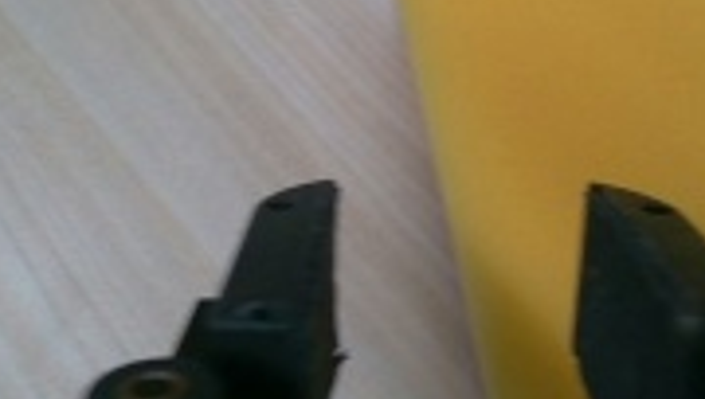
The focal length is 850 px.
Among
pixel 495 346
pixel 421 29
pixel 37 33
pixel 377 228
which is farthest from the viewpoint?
pixel 37 33

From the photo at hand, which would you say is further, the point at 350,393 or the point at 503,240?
the point at 350,393

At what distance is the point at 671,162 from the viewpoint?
0.119m

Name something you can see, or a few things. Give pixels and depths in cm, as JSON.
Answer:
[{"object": "flat yellow rectangular sponge", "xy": [691, 177], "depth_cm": 11.7}]

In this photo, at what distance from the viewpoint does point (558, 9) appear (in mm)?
136

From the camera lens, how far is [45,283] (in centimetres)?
16.8

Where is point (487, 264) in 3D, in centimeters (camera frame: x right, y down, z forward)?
(1.9, 0.9, 11.8)

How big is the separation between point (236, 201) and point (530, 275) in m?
0.073

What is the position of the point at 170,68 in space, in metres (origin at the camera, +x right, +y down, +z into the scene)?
(-0.038, -0.027, 0.177)

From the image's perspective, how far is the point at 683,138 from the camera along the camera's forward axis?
12.5 cm

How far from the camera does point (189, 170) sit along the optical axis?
171 millimetres

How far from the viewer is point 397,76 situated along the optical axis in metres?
0.170

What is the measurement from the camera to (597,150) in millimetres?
128

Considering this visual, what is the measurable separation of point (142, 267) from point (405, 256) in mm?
51

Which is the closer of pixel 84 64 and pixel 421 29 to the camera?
pixel 421 29

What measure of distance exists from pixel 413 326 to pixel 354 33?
61 millimetres

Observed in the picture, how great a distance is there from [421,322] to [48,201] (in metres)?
0.079

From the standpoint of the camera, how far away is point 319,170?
0.547 feet
